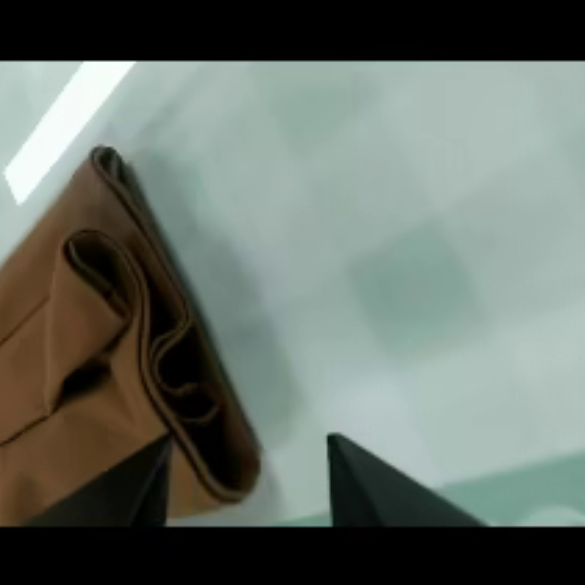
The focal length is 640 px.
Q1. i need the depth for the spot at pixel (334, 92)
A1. 23.4 centimetres.

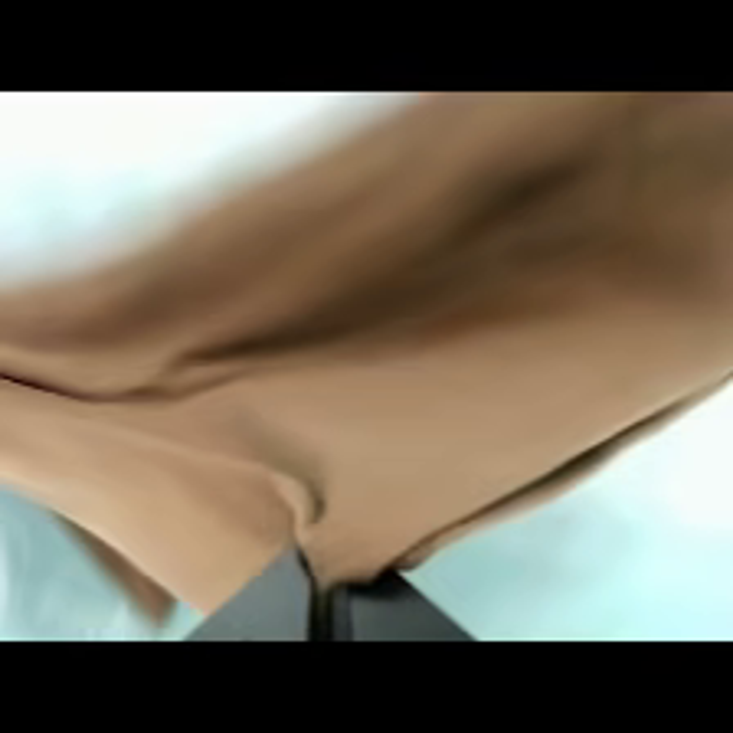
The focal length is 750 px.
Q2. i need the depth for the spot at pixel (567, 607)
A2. 38.5 centimetres.

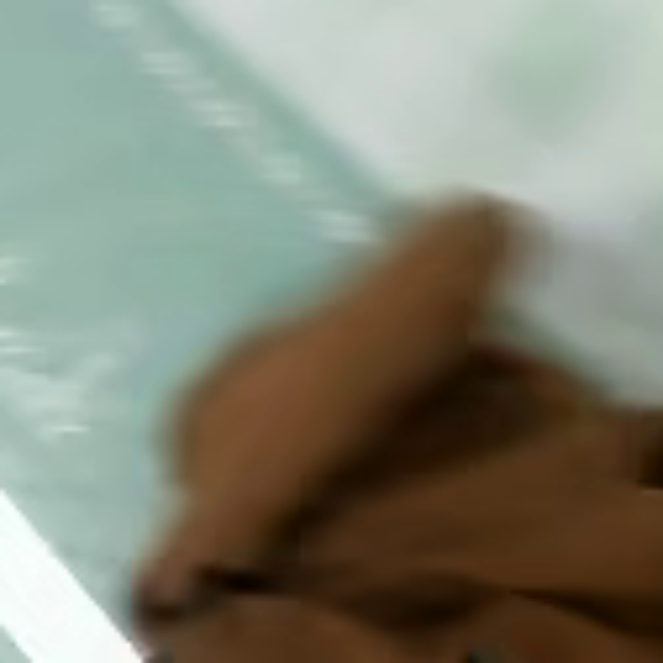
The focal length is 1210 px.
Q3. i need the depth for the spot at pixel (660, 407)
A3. 34.6 centimetres.

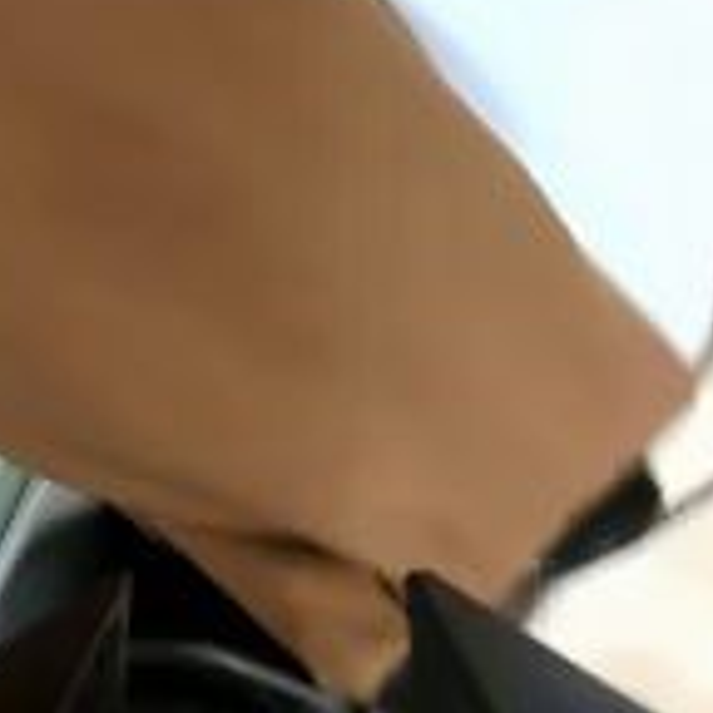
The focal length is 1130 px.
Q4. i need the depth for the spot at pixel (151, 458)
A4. 33.8 centimetres.

